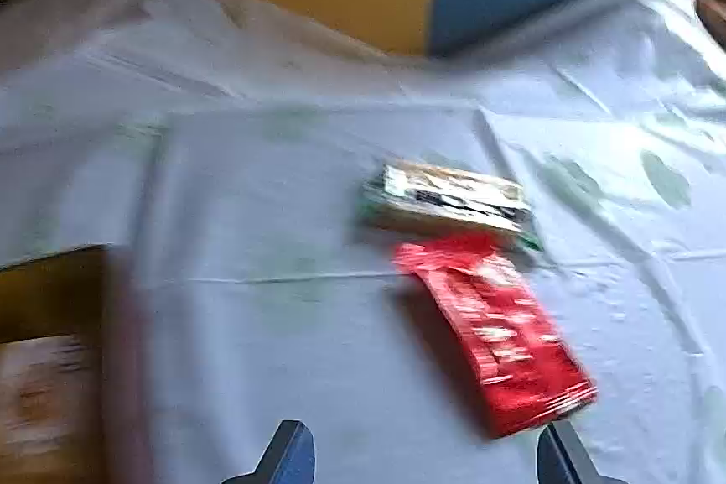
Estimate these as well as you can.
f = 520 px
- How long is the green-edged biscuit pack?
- 0.107 meters
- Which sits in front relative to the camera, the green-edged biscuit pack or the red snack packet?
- the red snack packet
